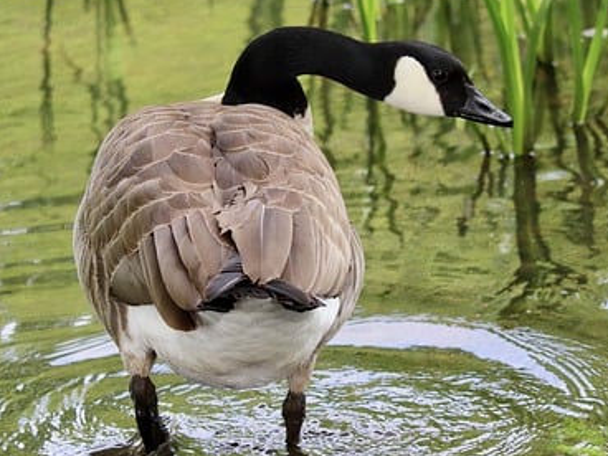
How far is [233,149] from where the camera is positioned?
34.1 feet

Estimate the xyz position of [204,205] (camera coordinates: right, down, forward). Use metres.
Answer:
(-0.29, -0.06, 9.61)

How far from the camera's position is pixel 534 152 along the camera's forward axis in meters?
16.5

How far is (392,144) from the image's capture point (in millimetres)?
17126

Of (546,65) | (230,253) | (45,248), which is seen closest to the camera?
(230,253)

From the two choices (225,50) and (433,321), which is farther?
(225,50)

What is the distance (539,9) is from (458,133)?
1804 millimetres

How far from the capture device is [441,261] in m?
14.2

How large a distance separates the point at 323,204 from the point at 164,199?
523 millimetres

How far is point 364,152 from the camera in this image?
55.5 ft

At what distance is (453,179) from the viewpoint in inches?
634

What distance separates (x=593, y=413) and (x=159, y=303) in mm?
2387

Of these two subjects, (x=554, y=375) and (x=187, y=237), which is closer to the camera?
(x=187, y=237)

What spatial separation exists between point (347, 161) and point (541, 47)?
6.40 ft

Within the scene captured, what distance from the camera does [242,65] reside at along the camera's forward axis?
13.1 meters

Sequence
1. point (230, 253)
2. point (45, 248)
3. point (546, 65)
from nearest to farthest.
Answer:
point (230, 253) → point (45, 248) → point (546, 65)

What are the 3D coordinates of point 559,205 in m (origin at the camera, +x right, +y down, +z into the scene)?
(1.16, -0.10, 15.24)

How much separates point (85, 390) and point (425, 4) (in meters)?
9.16

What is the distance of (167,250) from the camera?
938 cm

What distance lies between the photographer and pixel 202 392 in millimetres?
12291

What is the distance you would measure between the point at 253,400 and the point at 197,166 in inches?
89.1

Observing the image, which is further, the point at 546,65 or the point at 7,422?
the point at 546,65

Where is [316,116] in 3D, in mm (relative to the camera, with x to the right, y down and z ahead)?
(67, -602, 17991)
